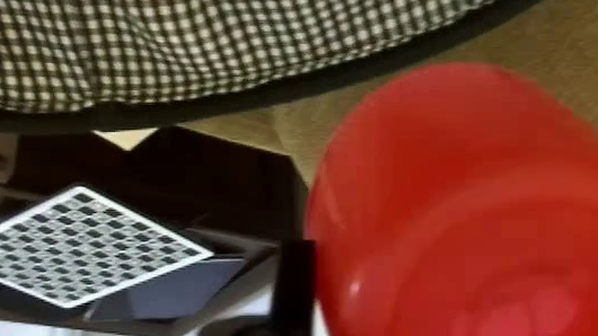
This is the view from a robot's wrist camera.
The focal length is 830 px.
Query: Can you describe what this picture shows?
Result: A close-up, slightly blurry view shows a large red cup-like object beside a dark device with a checkered marker, with a gingham cloth edged in a dark band above.
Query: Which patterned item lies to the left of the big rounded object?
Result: A white-bordered checkerboard marker is to the left of it.
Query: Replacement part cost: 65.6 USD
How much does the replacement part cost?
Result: The replacement part costs 65.6 USD.
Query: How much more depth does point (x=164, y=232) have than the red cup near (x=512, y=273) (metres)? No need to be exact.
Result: 0.96 meters farther.
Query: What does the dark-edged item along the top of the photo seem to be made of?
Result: It seems to be made of woven fabric.
